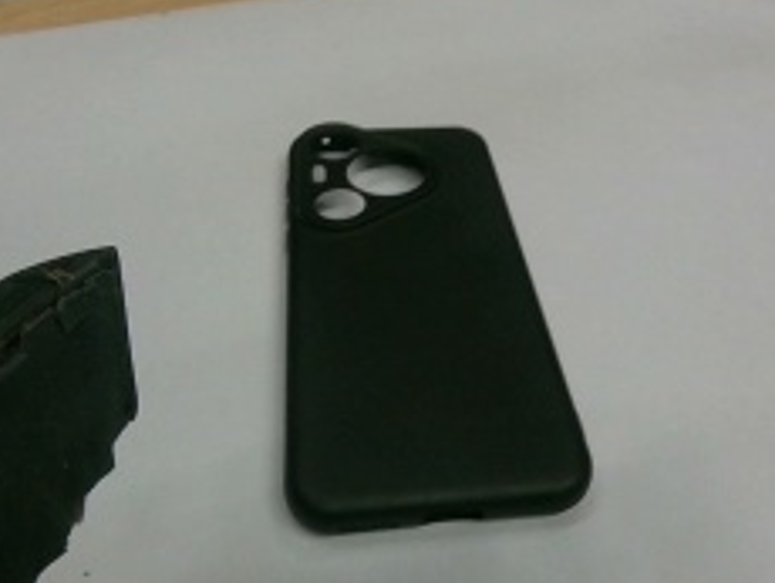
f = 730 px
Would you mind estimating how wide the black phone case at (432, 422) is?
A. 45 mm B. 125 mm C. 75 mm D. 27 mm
C.
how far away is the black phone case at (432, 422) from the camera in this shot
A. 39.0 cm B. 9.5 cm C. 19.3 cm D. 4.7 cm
C.
